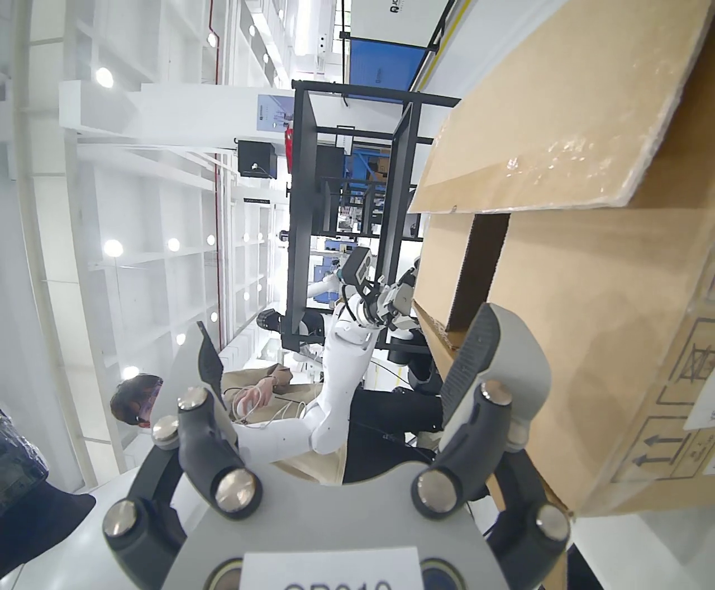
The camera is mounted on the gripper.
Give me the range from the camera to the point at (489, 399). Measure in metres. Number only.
0.070
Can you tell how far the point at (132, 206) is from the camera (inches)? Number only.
140.2
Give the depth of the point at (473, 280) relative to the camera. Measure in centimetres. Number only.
26.4
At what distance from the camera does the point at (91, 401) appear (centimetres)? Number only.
308.3
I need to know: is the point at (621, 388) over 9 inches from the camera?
no
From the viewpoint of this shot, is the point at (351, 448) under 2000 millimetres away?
yes
